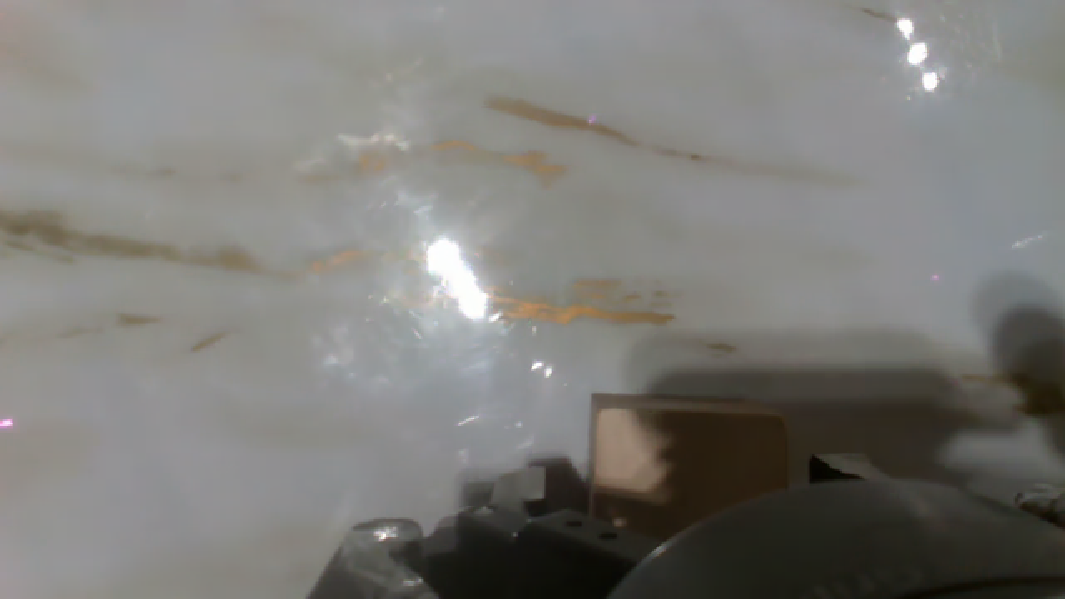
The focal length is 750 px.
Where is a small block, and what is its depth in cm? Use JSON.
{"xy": [689, 463], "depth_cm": 18.1}
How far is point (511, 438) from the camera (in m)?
0.24
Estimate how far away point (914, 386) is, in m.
0.24
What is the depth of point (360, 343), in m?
0.24
